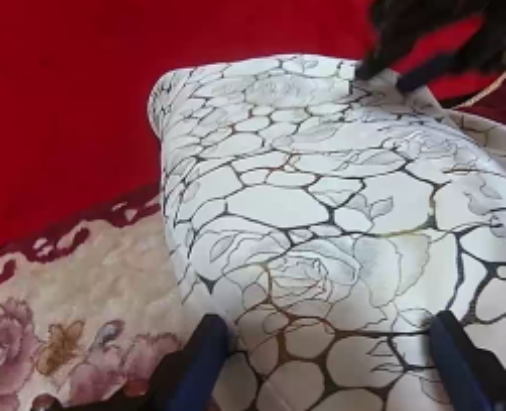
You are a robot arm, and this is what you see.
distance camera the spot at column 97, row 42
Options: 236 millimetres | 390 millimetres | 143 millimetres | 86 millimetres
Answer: 390 millimetres
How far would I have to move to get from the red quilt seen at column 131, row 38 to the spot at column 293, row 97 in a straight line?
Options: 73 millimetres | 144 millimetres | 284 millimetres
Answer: 284 millimetres
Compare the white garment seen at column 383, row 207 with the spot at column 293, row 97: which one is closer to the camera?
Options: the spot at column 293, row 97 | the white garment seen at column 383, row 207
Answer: the white garment seen at column 383, row 207
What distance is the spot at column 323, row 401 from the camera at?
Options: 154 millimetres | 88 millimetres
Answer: 88 millimetres
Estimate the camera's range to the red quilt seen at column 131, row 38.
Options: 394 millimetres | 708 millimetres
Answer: 394 millimetres
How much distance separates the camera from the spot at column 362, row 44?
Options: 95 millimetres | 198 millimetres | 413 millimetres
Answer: 413 millimetres
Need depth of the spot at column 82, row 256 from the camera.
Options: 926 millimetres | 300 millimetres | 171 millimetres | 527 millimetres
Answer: 300 millimetres
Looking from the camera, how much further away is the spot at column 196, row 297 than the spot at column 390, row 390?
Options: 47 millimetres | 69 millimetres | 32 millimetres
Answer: 69 millimetres
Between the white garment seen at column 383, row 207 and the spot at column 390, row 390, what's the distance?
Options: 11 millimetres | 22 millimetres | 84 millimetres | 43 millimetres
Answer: 84 millimetres
